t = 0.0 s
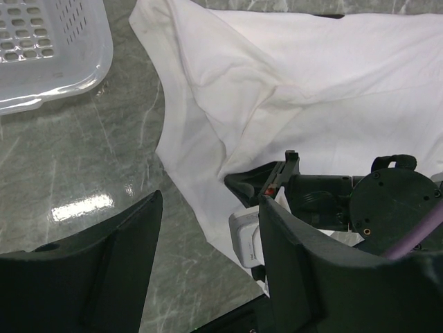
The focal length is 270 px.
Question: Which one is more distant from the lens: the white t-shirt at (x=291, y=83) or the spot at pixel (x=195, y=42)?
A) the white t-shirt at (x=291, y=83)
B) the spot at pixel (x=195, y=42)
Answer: A

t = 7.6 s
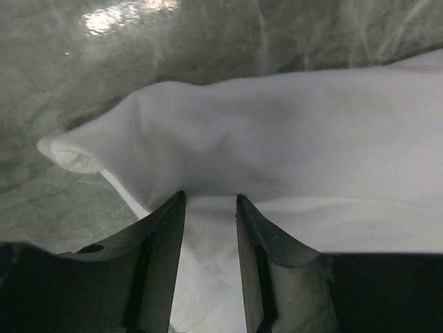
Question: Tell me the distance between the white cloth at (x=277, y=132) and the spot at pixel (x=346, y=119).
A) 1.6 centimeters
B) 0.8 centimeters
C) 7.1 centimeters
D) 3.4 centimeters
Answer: D

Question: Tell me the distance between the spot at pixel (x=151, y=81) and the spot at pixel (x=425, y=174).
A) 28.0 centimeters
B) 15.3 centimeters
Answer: B

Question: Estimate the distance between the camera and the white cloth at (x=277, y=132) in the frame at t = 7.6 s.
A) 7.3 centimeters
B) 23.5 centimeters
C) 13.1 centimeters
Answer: C

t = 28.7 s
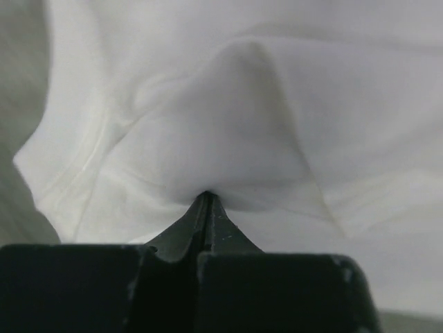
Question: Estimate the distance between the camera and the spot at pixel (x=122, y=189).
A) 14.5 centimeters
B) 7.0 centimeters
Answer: A

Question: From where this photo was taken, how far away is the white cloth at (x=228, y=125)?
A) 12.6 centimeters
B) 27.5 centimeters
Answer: A

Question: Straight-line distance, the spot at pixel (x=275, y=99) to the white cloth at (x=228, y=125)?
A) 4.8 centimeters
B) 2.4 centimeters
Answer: B

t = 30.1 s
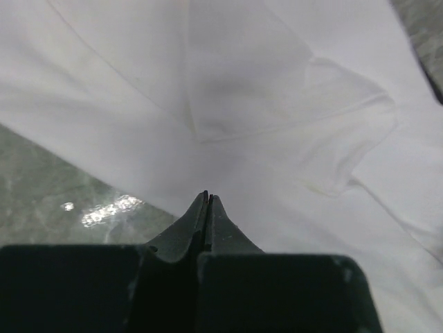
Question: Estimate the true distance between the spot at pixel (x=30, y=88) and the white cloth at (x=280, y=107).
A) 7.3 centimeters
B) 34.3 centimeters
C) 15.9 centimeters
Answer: C

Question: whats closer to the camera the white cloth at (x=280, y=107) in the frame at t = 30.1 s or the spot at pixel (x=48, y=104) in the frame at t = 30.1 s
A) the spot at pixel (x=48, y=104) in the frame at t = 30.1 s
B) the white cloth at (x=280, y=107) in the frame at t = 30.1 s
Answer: A

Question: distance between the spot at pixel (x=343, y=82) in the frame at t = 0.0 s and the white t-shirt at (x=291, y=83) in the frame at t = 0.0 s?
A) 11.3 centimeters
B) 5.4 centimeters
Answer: A

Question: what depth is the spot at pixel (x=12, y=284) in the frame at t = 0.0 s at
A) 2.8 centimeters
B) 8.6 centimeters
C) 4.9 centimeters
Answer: C

